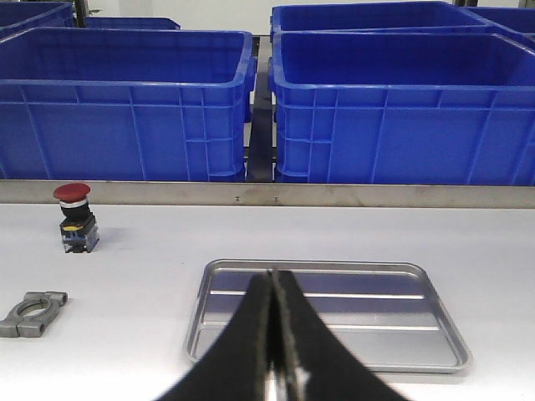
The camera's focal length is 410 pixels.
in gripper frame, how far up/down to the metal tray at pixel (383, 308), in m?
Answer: Down 0.177 m.
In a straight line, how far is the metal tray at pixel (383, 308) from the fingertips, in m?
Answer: About 0.317 m.
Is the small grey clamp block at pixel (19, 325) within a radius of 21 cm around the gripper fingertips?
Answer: Nope.
